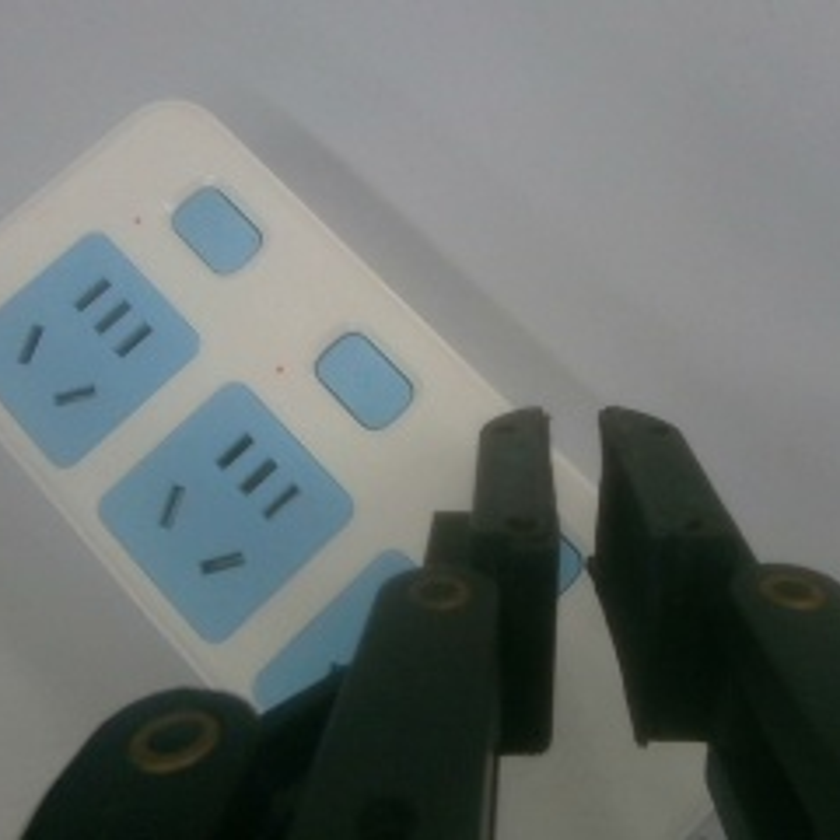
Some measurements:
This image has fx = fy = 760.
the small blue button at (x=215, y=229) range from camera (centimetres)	14
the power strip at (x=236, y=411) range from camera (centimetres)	14
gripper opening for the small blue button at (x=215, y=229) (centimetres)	1
